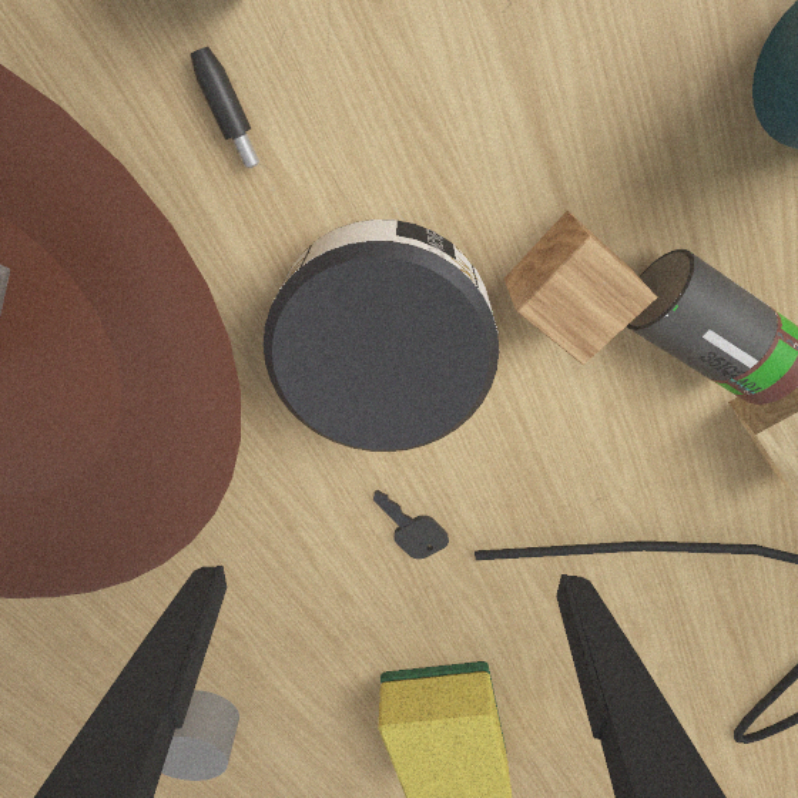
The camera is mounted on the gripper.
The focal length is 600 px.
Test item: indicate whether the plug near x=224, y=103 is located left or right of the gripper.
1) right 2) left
2)
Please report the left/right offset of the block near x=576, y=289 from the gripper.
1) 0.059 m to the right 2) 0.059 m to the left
1)
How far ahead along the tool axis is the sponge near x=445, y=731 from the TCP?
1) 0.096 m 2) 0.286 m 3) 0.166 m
1)
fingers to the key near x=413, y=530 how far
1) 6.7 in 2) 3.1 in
1)
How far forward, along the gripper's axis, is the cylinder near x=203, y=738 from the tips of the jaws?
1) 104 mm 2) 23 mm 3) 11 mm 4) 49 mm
1)
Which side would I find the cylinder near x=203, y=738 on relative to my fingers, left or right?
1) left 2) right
1)
